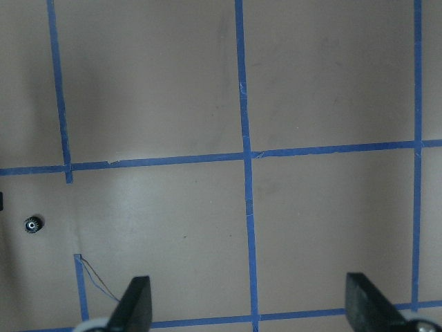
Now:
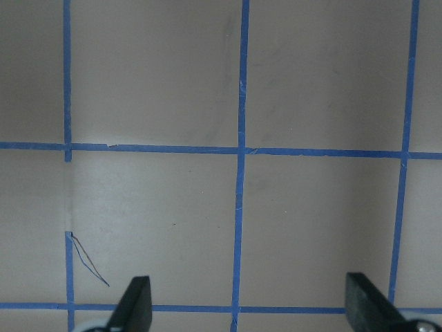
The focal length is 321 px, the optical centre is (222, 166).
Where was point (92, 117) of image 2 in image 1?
[89, 135]
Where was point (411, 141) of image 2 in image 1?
[424, 129]
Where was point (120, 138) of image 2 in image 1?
[121, 154]
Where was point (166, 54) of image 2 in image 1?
[160, 63]
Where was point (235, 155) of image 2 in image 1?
[242, 161]
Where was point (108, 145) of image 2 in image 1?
[109, 162]
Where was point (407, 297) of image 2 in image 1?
[430, 290]
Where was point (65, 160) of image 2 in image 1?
[67, 182]
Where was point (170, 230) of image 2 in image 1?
[181, 243]
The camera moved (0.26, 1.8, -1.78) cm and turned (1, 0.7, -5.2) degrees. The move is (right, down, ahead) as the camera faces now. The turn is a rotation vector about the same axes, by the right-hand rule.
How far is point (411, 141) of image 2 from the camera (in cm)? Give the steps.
Same point in image 1: (424, 129)
Lens distortion: small
Corrected for the turn = (424, 129) rotated by (-1, -0.7, 5.2) degrees = (421, 153)
Disparity in y = 153 - 141 = 12 px
Pixels from centre = 153 - 166 = -13 px
Depth = (focal length · move down - pixels from centre · move ahead) / disparity = (321 · 1.8 - (-13) · (-1.78)) / 12 = (577.8 - 23.14) / 12 = 554.66 / 12 = 46.2 cm
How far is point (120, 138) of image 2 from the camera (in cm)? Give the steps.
Same point in image 1: (121, 154)
Lens distortion: small
Corrected for the turn = (121, 154) rotated by (-1, -0.7, 5.2) degrees = (118, 150)
Disparity in y = 150 - 138 = 12 px
Pixels from centre = 150 - 166 = -16 px
Depth = (focal length · move down - pixels from centre · move ahead) / disparity = (321 · 1.8 - (-16) · (-1.78)) / 12 = (577.8 - 28.48) / 12 = 549.32 / 12 = 45.8 cm
